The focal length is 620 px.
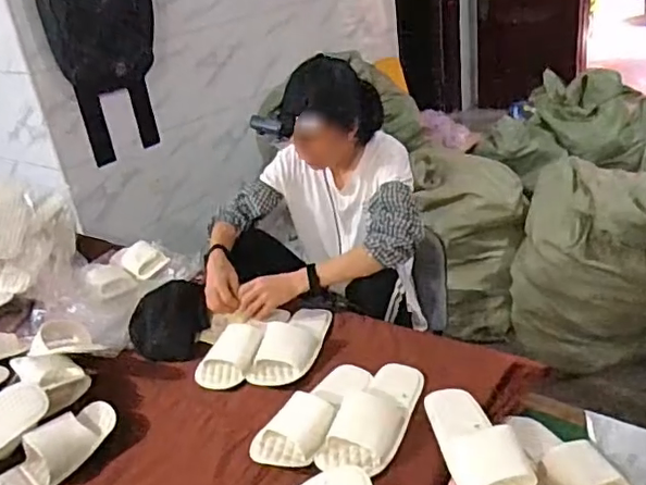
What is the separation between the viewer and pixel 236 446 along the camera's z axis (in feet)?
3.427

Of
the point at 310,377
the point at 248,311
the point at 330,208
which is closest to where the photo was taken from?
the point at 310,377

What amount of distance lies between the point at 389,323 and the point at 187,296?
1.613 feet

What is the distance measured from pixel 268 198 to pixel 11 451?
0.825 metres

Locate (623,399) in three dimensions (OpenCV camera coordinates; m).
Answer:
(1.062, 0.555, 2.186)

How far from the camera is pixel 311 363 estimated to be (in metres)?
1.203

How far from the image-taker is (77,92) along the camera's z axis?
8.017 ft

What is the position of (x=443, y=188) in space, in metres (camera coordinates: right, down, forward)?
(0.486, -0.218, 2.505)

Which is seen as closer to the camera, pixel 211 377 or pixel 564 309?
pixel 211 377

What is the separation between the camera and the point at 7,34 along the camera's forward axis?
7.183 ft

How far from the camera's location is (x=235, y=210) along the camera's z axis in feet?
5.119

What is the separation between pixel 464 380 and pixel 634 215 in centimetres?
115.6

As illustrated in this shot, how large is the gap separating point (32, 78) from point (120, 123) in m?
0.420

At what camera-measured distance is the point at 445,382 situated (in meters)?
1.143

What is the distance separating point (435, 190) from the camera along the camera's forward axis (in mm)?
2523

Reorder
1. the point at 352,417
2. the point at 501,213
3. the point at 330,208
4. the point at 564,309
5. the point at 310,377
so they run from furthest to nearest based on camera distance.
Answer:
the point at 501,213 > the point at 564,309 > the point at 330,208 > the point at 310,377 > the point at 352,417

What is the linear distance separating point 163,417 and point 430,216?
1.599 meters

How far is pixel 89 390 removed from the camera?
118.9 cm

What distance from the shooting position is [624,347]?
2.156m

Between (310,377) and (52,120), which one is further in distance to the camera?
(52,120)

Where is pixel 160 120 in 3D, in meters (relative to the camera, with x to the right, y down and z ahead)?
(-0.746, -0.562, 2.841)

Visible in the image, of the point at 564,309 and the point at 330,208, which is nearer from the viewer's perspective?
the point at 330,208

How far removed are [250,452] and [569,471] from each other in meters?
0.506
